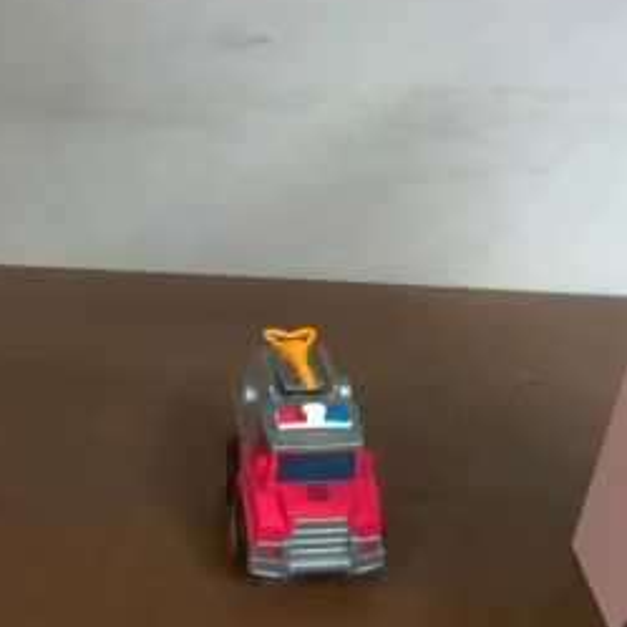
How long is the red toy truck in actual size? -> about 0.109 m
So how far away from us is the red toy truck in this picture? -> about 0.334 m
